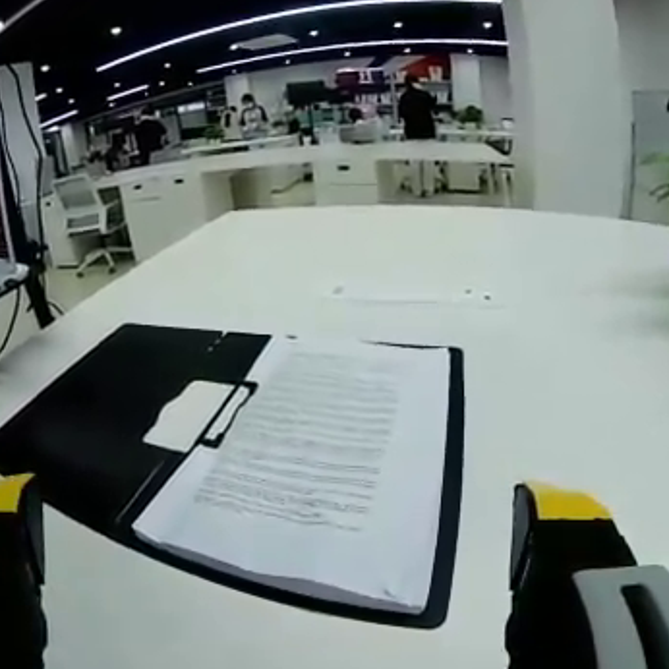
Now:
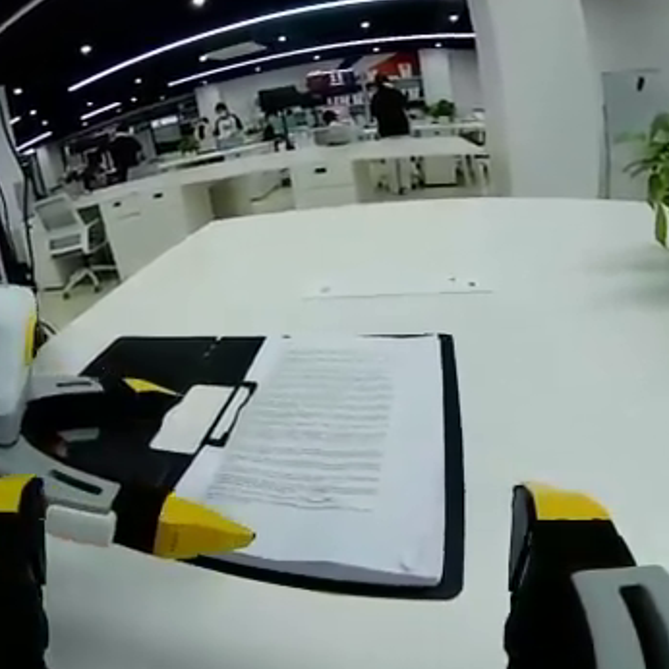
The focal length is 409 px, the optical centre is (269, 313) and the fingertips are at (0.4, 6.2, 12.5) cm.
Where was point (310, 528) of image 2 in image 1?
[296, 543]
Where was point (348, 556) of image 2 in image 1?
[331, 576]
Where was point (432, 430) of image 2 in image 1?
[432, 448]
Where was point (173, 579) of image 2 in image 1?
[155, 580]
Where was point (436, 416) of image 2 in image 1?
[438, 434]
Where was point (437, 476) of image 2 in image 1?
[433, 498]
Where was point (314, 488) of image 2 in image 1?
[304, 500]
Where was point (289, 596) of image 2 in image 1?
[270, 610]
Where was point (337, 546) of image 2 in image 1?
[321, 564]
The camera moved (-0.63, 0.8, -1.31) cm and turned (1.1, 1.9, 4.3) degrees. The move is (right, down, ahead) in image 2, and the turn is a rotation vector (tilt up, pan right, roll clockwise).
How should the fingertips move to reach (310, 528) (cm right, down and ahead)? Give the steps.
Match in image 1: (296, 543)
Lens distortion: too large to triangulate
Depth by eye ≈ 25.6 cm
Right of the camera ≈ 2.8 cm
Down from the camera ≈ 15.0 cm
Offset = (right, down, depth) - fingertips = (2.8, 15.0, 25.6) - (0.4, 6.2, 12.5) = (2.4, 8.8, 13.1) cm
Between the fingers? no
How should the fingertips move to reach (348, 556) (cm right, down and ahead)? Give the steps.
Match in image 1: (331, 576)
Lens distortion: too large to triangulate
Depth by eye ≈ 22.8 cm
Right of the camera ≈ 5.1 cm
Down from the camera ≈ 15.8 cm
Offset = (right, down, depth) - fingertips = (5.1, 15.8, 22.8) - (0.4, 6.2, 12.5) = (4.7, 9.6, 10.3) cm
Between the fingers? no
